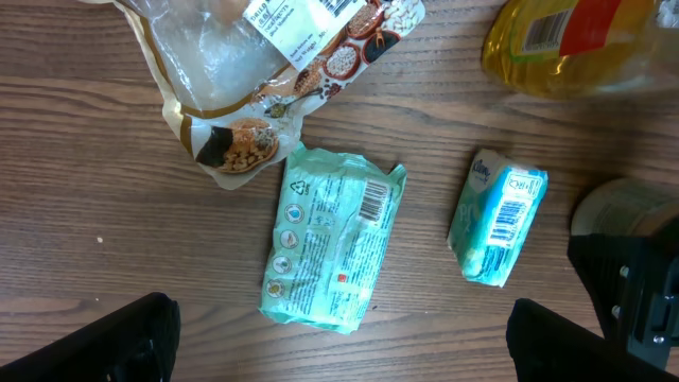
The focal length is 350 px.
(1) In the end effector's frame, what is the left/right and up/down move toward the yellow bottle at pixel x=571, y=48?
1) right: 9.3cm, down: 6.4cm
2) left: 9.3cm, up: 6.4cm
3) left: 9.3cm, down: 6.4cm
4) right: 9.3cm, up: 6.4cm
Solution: 4
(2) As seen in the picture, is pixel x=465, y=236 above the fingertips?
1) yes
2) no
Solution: 1
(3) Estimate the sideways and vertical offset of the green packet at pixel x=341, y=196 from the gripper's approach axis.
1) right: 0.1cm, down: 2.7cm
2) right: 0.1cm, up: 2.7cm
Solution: 1
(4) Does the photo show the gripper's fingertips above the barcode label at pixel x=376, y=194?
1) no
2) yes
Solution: 1
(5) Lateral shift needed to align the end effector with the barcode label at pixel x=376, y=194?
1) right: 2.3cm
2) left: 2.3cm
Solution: 1
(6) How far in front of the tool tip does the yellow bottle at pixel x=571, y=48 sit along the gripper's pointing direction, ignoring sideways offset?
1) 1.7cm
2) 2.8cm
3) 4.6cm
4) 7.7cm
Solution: 4
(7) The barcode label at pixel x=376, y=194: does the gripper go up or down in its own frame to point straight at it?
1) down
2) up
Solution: 1
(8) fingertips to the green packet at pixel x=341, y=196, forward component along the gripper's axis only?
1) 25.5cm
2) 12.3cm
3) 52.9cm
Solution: 2
